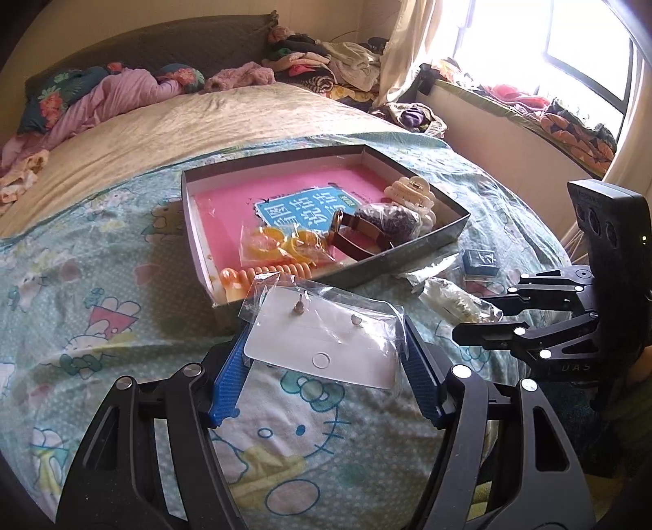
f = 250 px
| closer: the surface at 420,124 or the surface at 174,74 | The surface at 174,74. |
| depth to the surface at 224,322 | 156 millimeters. |
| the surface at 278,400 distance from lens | 147 millimeters. |
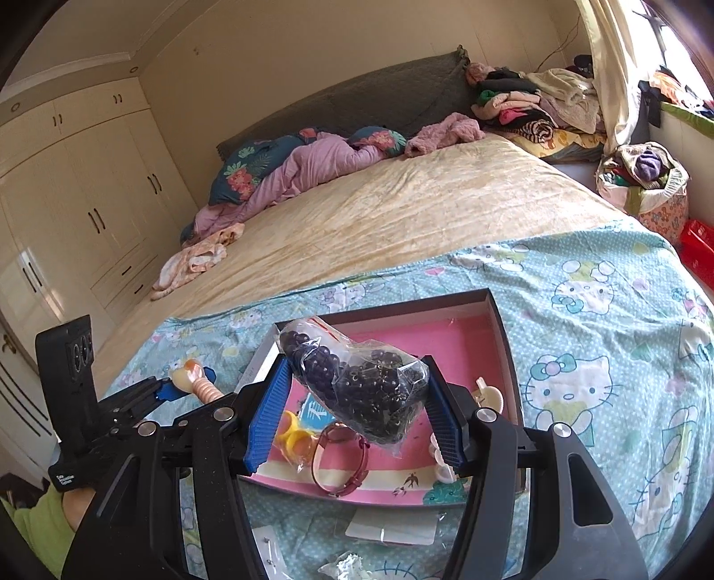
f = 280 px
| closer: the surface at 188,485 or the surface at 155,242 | The surface at 188,485. |
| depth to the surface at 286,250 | 758 millimeters. |
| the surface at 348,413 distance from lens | 106 millimeters. |
